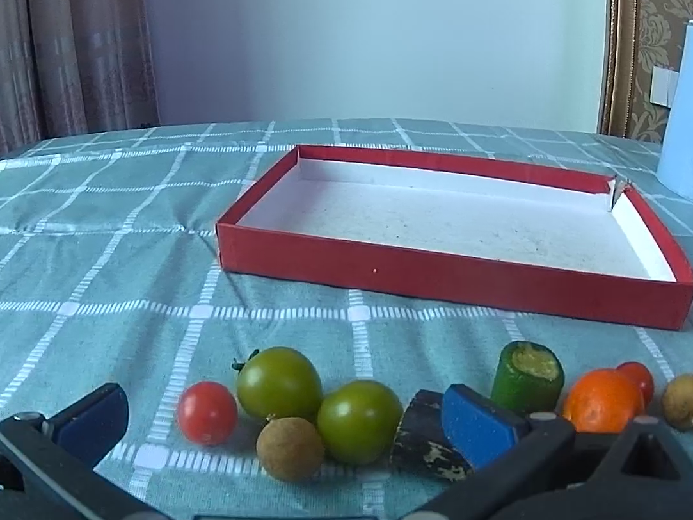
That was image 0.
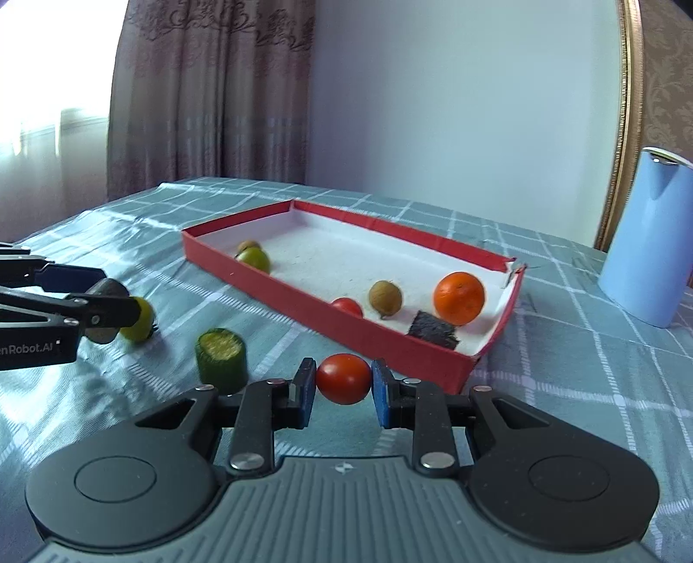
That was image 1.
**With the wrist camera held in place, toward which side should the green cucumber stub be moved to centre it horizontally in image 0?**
left

